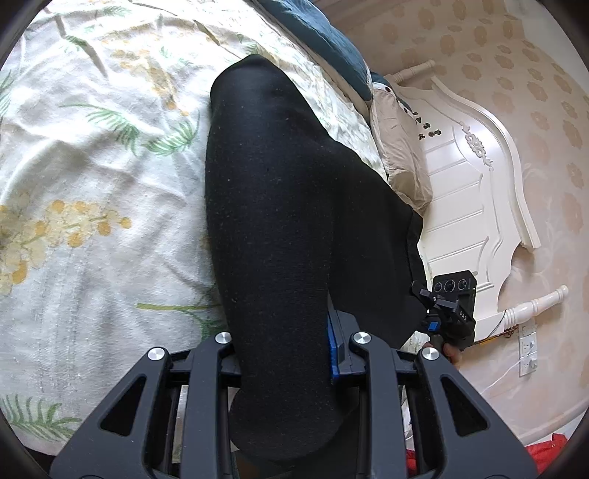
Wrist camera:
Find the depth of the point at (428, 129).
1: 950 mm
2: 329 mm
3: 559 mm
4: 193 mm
1

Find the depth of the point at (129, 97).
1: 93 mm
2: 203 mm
1

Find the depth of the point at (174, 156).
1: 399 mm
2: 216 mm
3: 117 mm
3

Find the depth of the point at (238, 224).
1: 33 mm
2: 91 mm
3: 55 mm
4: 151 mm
2

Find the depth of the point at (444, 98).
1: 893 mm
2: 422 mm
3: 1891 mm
1

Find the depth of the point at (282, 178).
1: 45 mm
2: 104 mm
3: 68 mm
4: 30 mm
2

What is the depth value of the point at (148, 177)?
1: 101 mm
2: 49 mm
1

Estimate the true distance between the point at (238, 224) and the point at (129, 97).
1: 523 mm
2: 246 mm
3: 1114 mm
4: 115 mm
4

